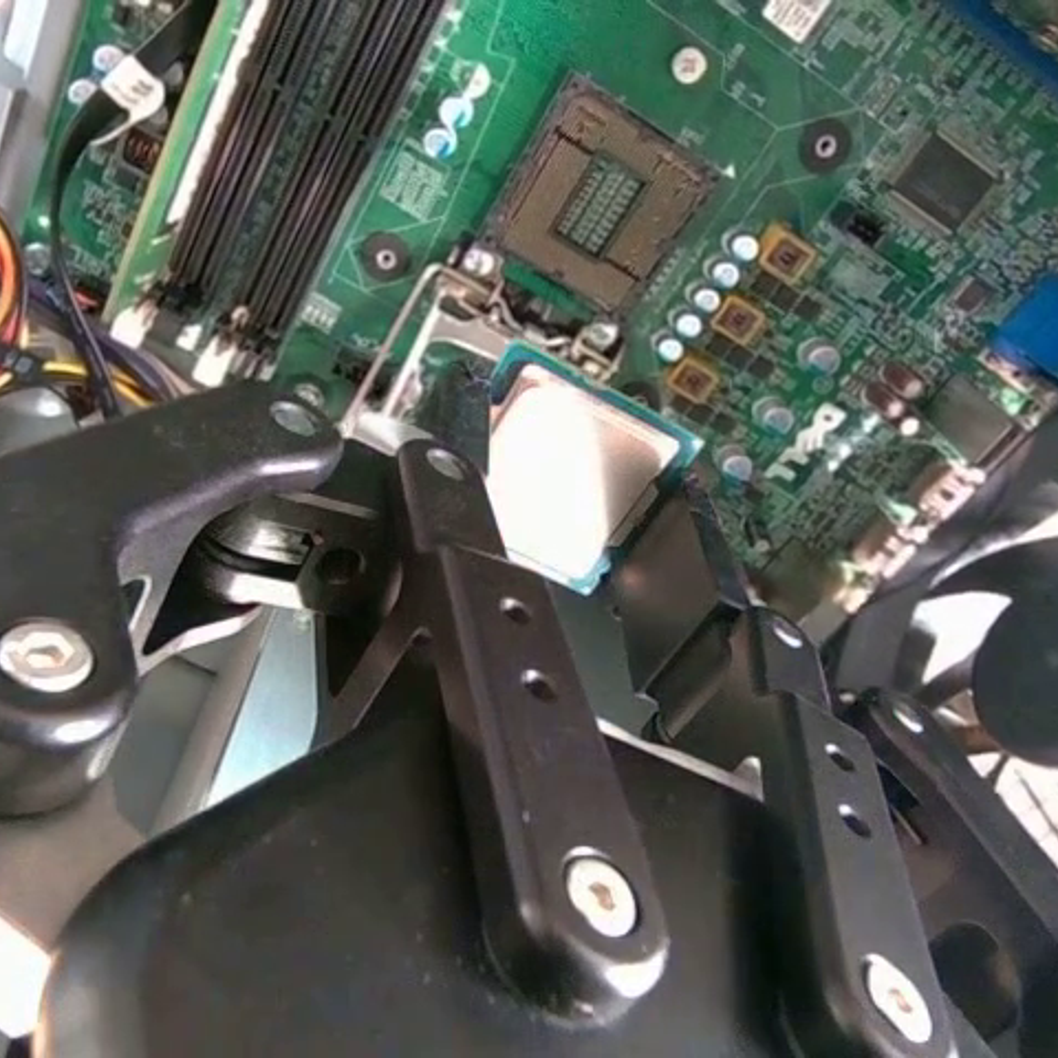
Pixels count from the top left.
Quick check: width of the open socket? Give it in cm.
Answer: The open socket: about 4.0 cm.
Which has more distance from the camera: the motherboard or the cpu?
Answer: The motherboard lies farther out.
